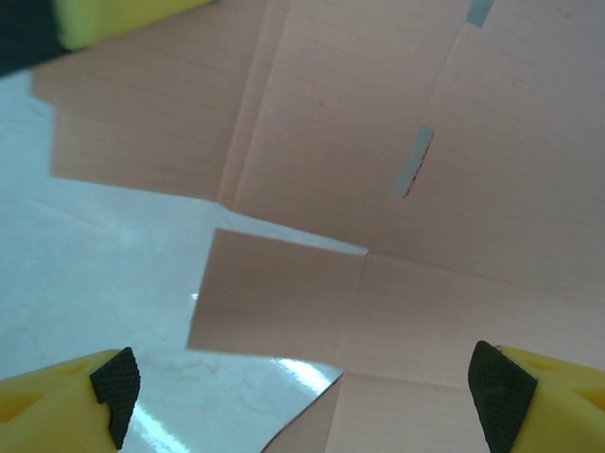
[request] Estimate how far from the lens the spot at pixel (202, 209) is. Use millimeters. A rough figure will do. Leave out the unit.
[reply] 208
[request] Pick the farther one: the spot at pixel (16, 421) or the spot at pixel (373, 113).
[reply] spot at pixel (373, 113)
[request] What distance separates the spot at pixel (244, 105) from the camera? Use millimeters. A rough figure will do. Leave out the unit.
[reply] 87
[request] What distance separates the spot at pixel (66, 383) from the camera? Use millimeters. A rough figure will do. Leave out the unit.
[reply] 71
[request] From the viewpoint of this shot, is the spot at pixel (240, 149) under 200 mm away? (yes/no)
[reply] yes
